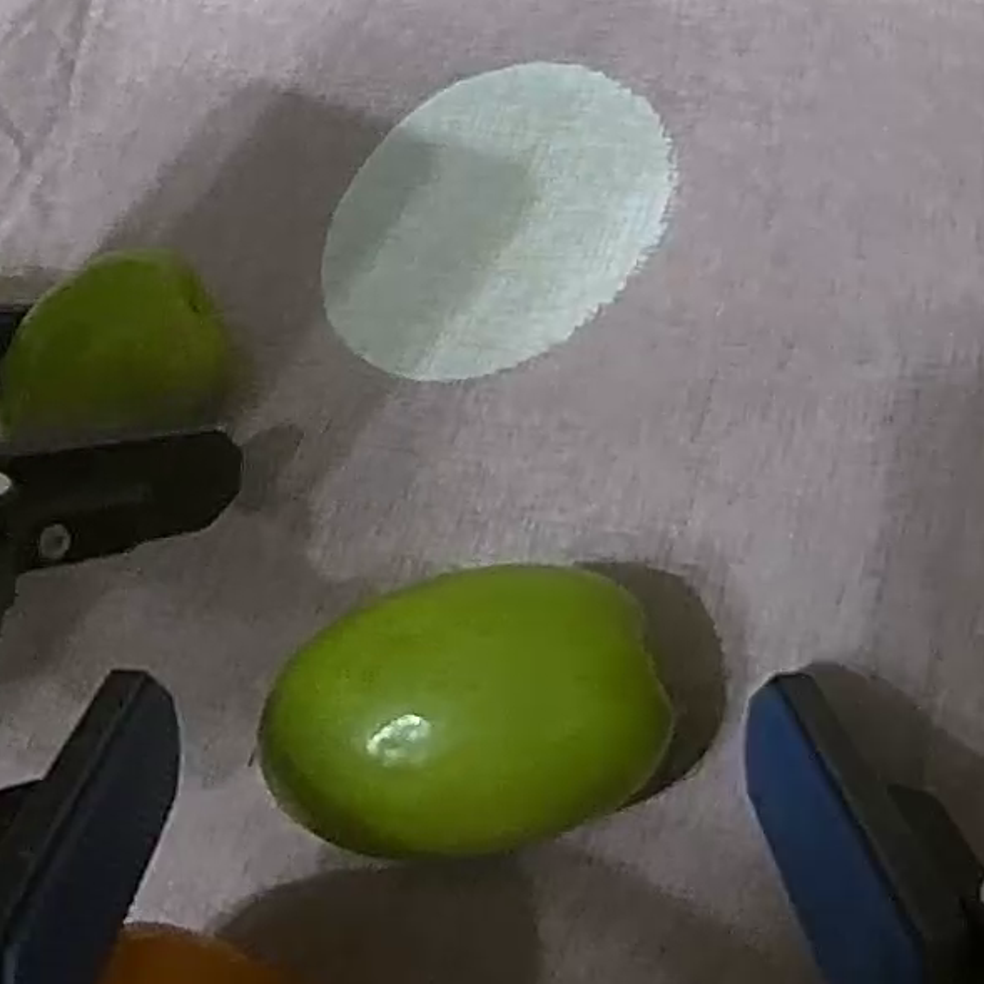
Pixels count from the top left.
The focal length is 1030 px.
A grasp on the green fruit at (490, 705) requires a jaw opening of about 0.033 m.
